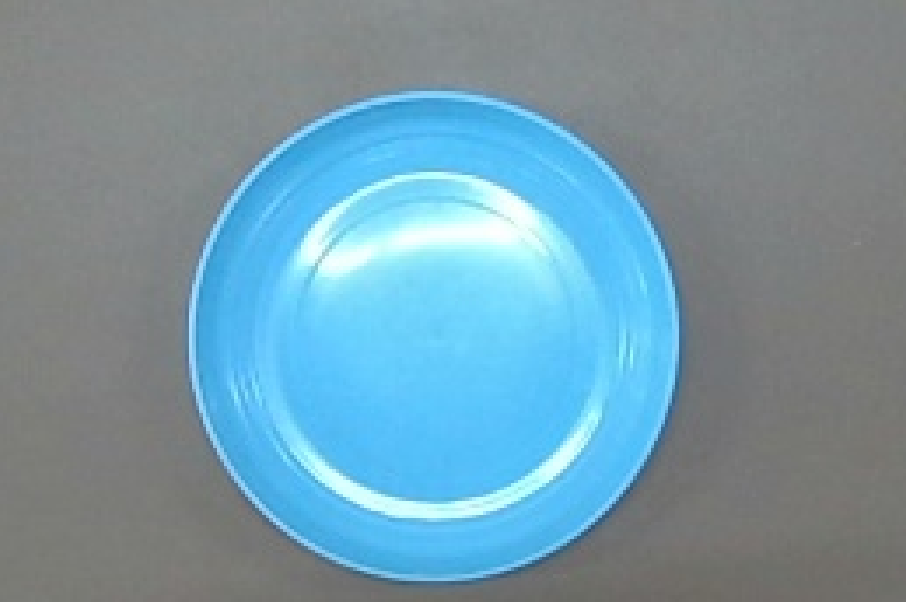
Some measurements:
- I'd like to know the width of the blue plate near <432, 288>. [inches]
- About 7.7 inches
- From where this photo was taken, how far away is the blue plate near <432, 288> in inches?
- About 22.1 inches
